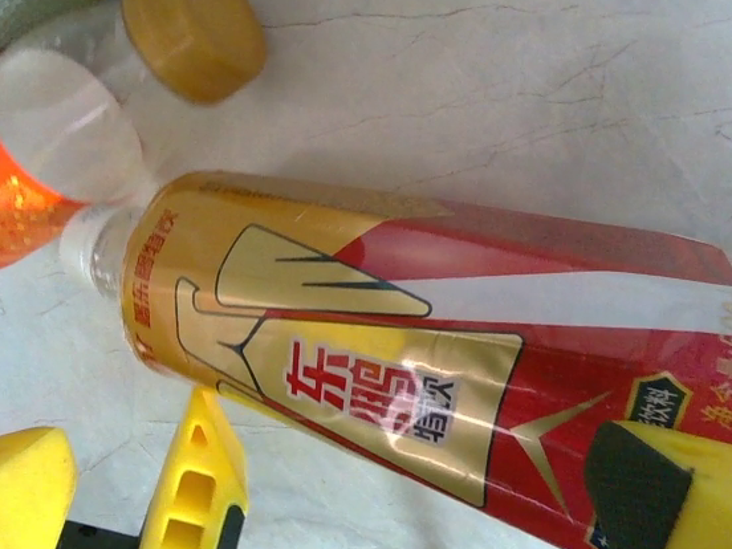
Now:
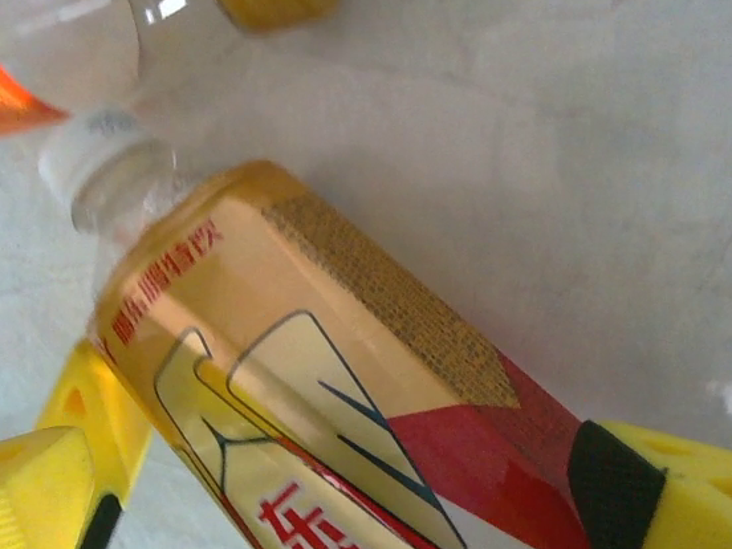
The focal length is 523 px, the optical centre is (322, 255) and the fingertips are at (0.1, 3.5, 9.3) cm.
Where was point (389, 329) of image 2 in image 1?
[316, 206]
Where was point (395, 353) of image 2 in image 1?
[325, 216]
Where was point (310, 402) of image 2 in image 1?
[275, 275]
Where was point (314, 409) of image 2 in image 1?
[280, 278]
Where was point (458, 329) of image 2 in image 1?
[388, 196]
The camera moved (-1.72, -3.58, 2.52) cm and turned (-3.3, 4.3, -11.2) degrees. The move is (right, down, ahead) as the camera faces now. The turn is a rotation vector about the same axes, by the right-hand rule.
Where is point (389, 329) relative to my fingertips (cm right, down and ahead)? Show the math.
Same point in image 1: (316, 206)
Lens distortion: small
Corrected for the turn = (316, 206) rotated by (3.3, -4.3, 11.2) degrees = (289, 171)
Disparity in y = 171 - 329 = -158 px
Pixels from centre = 171 - 255 = -84 px
Depth = (focal length · move down - pixels from centre · move ahead) / disparity = (523 · (-3.58) - (-84) · 2.52) / (-158) = (-1872.34 - (-211.68)) / (-158) = -1660.66 / (-158) = 10.5 cm
Right of the camera = (x - centre x) · depth / focal length = (389 - 322) · 10.5 / 523 = 1.3 cm
Down from the camera = (y - centre y) · depth / focal length = (329 - 255) · 10.5 / 523 = 1.5 cm
From the fingertips = (right, down, depth) - fingertips = (1.3, 1.5, 10.5) - (0.1, 3.5, 9.3) = (1.2, -2.0, 1.2) cm
Would closing now pinch that exact spot? no
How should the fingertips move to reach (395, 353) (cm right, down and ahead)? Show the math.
Same point in image 1: (325, 216)
Lens distortion: small
Corrected for the turn = (325, 216) rotated by (3.3, -4.3, 11.2) degrees = (296, 183)
Disparity in y = 183 - 353 = -170 px
Pixels from centre = 183 - 255 = -72 px
Depth = (focal length · move down - pixels from centre · move ahead) / disparity = (523 · (-3.58) - (-72) · 2.52) / (-170) = (-1872.34 - (-181.44)) / (-170) = -1690.9 / (-170) = 9.9 cm
Right of the camera = (x - centre x) · depth / focal length = (395 - 322) · 9.9 / 523 = 1.4 cm
Down from the camera = (y - centre y) · depth / focal length = (353 - 255) · 9.9 / 523 = 1.9 cm
From the fingertips = (right, down, depth) - fingertips = (1.4, 1.9, 9.9) - (0.1, 3.5, 9.3) = (1.3, -1.6, 0.6) cm
Would closing now pinch that exact spot? maybe
